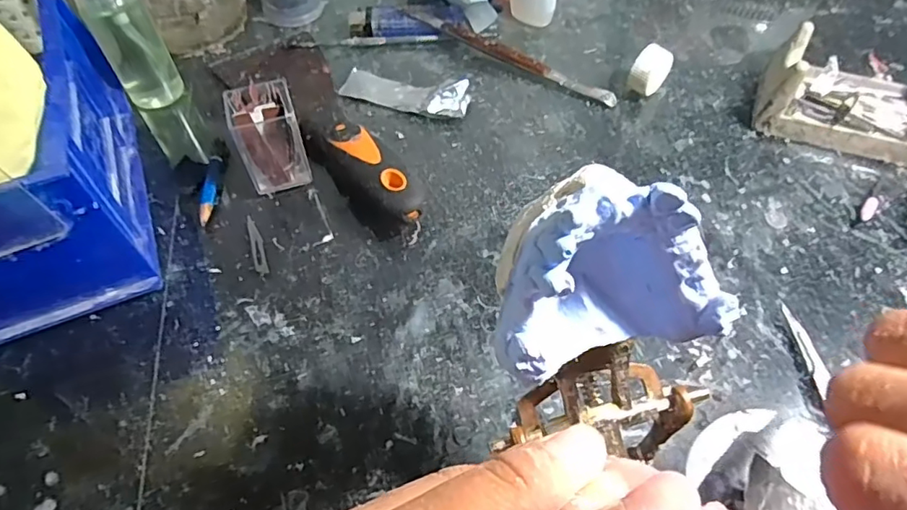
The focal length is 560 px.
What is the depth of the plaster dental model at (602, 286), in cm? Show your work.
Edges: (501, 300), (739, 302)
Actual size across the view ≈ 6.7 cm
Size in pixels = √((739 - 501)² + (302 - 300)²) = 238 px
Distance = focal length · actual size / size in pixels = 560 · 6.7 / 238 = 15.8 cm
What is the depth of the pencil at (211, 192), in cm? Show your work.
Edges: (220, 158), (201, 226)
Actual size across the view ≈ 4.1 cm
Size in pixels = √((220 - 201)² + (226 - 158)²) = 71 px
Distance = focal length · actual size / size in pixels = 560 · 4.1 / 71 = 32.3 cm
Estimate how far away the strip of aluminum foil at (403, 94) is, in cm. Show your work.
Edges: (340, 87), (471, 100)
Actual size across the view ≈ 8.6 cm
Size in pixels = √((471 - 340)² + (100 - 87)²) = 132 px
Distance = focal length · actual size / size in pixels = 560 · 8.6 / 132 = 36.5 cm
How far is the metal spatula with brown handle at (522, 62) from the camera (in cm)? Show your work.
Edges: (402, 8), (615, 103)
Actual size across the view ≈ 16.1 cm
Size in pixels = √((615 - 402)² + (103 - 8)²) = 233 px
Distance = focal length · actual size / size in pixels = 560 · 16.1 / 233 = 38.7 cm
